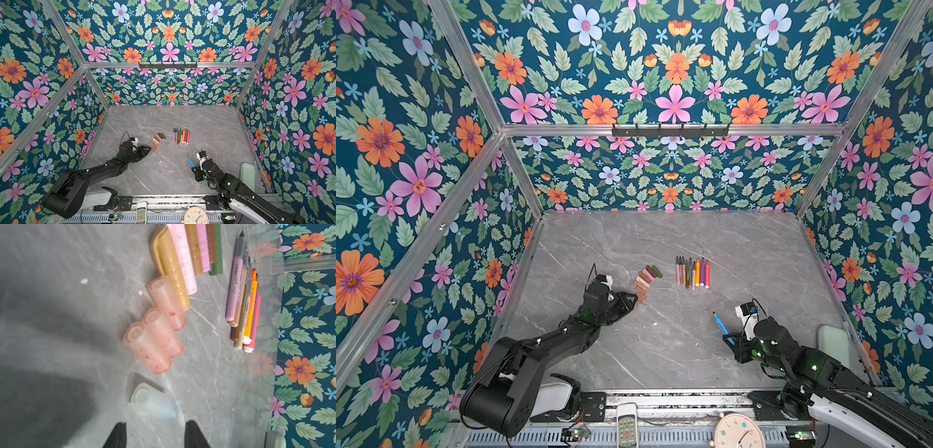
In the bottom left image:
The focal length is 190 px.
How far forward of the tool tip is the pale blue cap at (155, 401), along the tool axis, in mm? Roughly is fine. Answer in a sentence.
The fingertips would draw even with the pale blue cap at (155, 401) after a forward move of 37mm.
